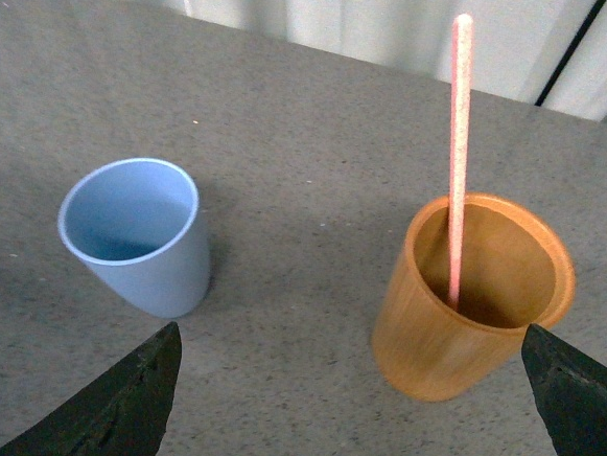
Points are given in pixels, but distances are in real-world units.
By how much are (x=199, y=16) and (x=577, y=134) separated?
0.48 metres

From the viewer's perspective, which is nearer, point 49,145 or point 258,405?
point 258,405

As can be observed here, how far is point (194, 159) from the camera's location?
1.341ft

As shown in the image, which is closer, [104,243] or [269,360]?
[104,243]

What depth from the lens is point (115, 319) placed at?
12.18 inches

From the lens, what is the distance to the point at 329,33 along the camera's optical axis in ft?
1.66

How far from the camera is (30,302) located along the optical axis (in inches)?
12.51

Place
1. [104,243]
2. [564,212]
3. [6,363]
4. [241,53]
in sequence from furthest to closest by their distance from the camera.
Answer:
[241,53]
[564,212]
[6,363]
[104,243]

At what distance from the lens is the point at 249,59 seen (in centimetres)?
50.9

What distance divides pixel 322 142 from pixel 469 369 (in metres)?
0.27

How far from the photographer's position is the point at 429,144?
42.6 centimetres

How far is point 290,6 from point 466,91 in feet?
1.30

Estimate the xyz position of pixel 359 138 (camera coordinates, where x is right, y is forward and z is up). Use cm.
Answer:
(5.8, 42.9, 9.1)

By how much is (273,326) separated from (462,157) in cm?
18.1

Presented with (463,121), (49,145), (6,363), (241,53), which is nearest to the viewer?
(463,121)

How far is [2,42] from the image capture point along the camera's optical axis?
517 mm

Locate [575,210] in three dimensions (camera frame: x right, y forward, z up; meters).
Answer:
(0.252, 0.380, 0.016)

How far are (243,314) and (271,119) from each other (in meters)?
0.22

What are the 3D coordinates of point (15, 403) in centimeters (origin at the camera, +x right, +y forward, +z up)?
(-19.4, 27.6, -11.8)

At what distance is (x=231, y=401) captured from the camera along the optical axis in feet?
0.91

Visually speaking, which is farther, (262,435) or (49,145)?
(49,145)

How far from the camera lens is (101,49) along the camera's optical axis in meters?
0.52

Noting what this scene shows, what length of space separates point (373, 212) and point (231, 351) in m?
0.17
